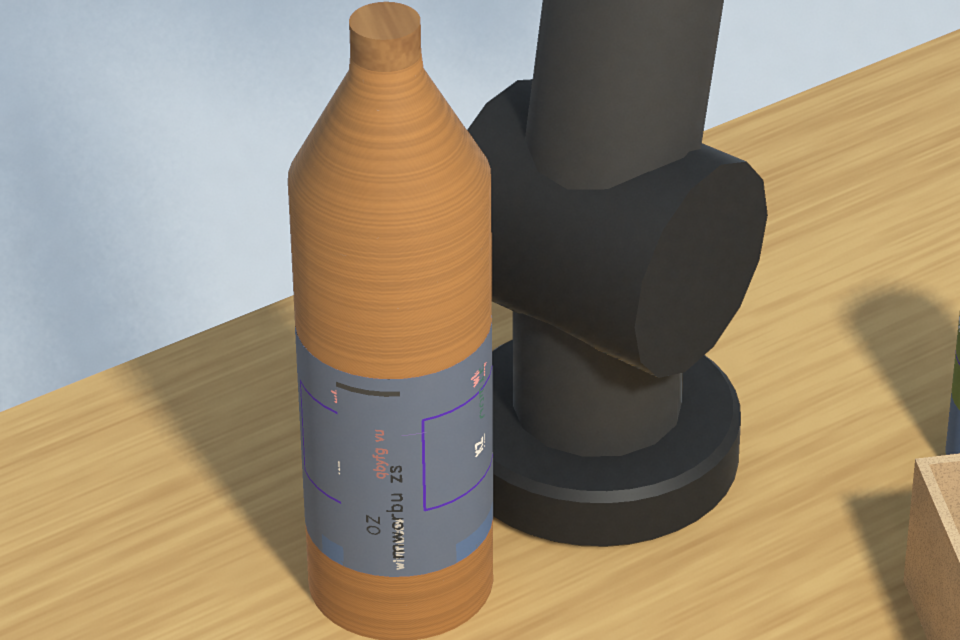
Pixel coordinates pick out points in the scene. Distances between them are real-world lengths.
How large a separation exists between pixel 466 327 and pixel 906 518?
28.2cm

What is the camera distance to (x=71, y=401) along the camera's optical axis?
1652 millimetres

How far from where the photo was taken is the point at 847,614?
4.989ft

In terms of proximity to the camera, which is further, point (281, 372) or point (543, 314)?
point (281, 372)

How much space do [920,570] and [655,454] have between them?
0.142m

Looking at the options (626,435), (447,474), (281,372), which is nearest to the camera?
(447,474)

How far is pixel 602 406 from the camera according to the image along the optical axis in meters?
1.541

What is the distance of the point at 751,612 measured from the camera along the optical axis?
152.2cm

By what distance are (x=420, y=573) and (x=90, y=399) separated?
25.2cm

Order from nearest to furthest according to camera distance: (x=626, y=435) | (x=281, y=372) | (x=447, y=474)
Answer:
(x=447, y=474) < (x=626, y=435) < (x=281, y=372)

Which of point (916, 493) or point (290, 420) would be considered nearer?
point (916, 493)

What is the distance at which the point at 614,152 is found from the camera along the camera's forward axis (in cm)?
146.3

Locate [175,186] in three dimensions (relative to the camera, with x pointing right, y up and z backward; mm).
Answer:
(-277, 122, -2957)

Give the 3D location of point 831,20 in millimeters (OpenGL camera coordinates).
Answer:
(344, 293, -3175)

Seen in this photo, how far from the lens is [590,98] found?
1.454 meters

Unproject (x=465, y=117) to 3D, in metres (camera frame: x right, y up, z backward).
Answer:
(-0.014, 0.190, -3.044)

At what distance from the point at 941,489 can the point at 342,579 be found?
280 millimetres

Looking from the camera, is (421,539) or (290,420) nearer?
(421,539)

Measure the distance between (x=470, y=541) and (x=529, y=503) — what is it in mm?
66

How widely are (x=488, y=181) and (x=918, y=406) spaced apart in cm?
34.6

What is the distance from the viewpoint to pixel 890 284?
172.7cm

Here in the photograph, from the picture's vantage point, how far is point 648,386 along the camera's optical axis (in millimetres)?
1542

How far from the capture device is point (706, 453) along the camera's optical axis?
5.120 ft
